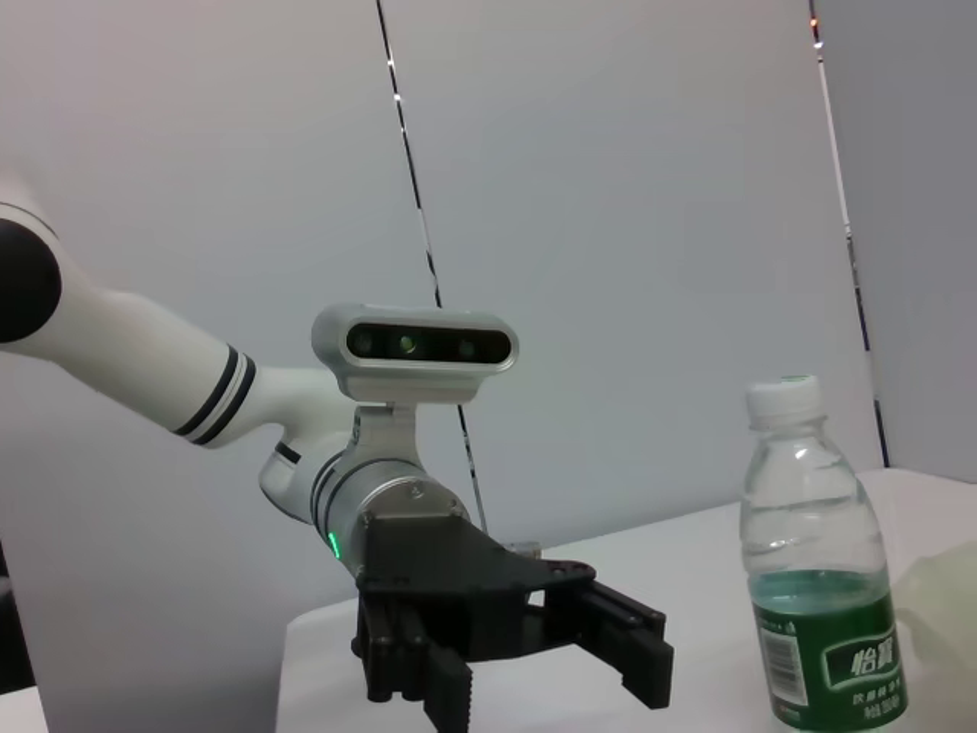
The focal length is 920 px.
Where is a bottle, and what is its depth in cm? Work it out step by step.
Position in the image: (811, 579)
Endpoints: (745, 568), (883, 543)
Size in pixels = √((883 − 745)² + (568 − 543)²) = 140 px
Actual size ≈ 5.9 cm
Depth = focal length × actual size ÷ size in pixels = 920 × 5.9 ÷ 140 = 38.8 cm
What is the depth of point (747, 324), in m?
0.908
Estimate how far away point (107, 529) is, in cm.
80.1
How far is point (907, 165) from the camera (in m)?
0.820
